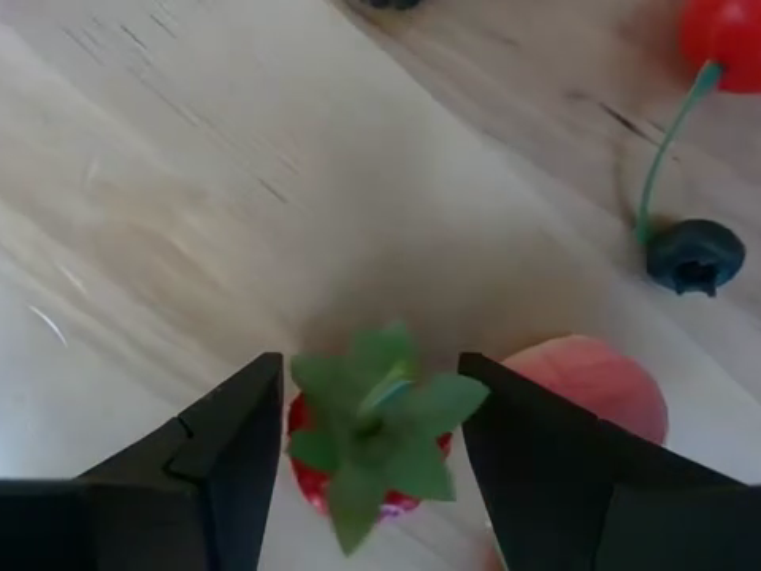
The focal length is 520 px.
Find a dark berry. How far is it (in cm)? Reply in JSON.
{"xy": [695, 256], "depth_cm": 9.7}
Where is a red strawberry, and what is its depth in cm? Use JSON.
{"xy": [371, 460], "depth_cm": 8.3}
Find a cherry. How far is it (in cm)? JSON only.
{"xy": [758, 38], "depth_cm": 8.2}
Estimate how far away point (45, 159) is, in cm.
9.9
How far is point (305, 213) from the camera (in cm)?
10.3
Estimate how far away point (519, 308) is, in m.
0.108
